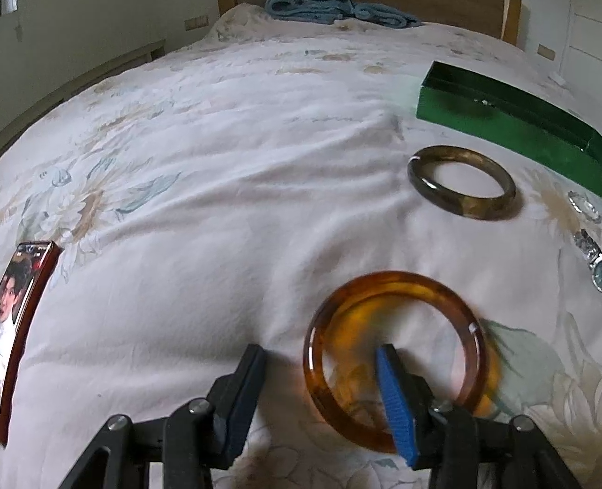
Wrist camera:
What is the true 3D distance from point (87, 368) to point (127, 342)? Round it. Looks like 1in.
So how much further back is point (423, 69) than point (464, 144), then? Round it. About 9in further away.
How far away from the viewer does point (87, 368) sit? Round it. Around 4in.
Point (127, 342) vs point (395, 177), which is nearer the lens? Point (127, 342) is nearer the lens.
